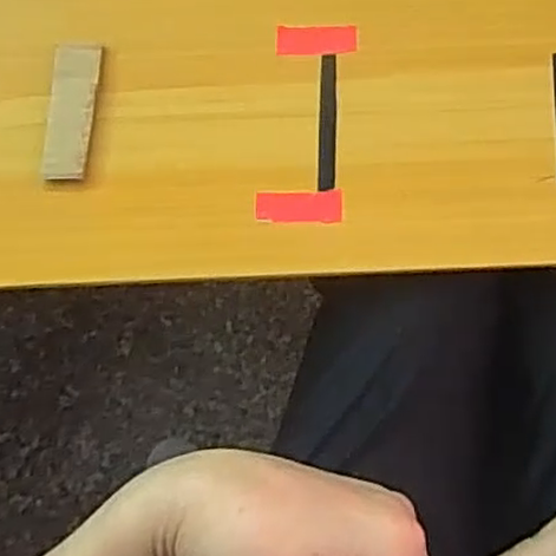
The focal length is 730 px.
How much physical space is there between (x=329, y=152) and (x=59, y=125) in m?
0.16

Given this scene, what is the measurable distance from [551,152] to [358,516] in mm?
228

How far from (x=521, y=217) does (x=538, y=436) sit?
12.7 centimetres

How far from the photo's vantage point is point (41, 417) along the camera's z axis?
1.02 m

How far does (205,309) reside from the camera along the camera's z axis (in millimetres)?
1000

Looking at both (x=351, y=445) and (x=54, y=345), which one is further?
(x=54, y=345)

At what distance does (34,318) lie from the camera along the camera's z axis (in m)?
1.03

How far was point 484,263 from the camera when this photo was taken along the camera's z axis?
41.4 centimetres

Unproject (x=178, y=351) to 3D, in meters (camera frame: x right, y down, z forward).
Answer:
(-0.117, 0.081, 1.003)

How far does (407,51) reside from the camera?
1.423 ft

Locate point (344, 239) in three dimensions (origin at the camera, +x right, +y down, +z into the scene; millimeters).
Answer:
(38, -23, 415)

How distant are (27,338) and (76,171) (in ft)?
2.08

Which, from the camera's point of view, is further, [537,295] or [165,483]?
[537,295]

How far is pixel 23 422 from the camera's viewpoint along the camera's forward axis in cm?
102.5

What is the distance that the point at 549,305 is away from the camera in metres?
0.43

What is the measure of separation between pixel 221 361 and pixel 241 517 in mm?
697

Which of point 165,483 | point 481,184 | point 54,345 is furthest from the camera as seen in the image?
point 54,345

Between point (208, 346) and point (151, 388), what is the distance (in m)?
0.08

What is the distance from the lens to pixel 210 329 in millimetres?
996

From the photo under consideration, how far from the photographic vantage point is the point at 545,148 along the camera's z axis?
0.41m

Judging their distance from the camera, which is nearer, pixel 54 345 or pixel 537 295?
pixel 537 295

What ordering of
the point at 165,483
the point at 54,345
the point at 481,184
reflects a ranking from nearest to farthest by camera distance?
1. the point at 165,483
2. the point at 481,184
3. the point at 54,345

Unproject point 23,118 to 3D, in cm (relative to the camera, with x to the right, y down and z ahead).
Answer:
(-14.7, -9.7, 44.9)
